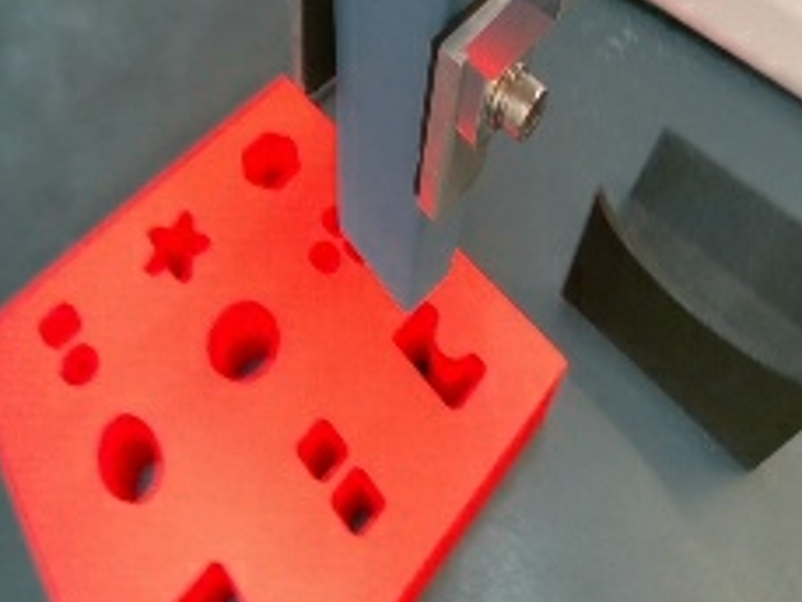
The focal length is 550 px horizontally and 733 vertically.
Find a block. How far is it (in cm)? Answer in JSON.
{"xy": [208, 411], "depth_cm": 27.1}
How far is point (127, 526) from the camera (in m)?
0.248
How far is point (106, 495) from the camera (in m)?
0.255
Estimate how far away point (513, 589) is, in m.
0.271
